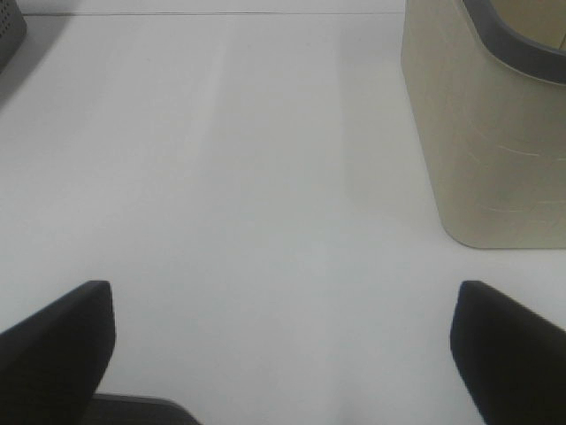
What is the Euclidean distance from the gripper fingertips to the beige bin near (482, 142)? Say it as you would aloud.
Answer:
Twenty-five centimetres
